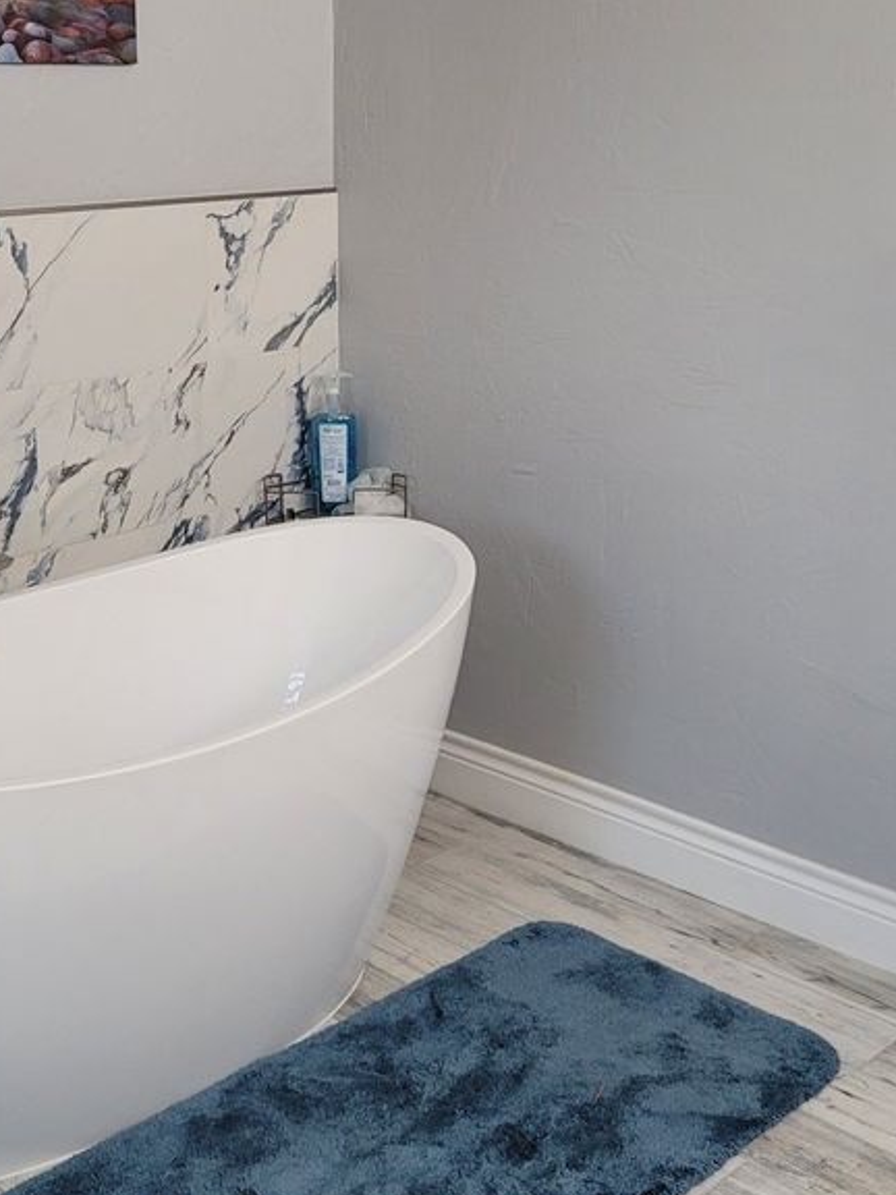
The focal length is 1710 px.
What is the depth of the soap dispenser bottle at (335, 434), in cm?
334.0
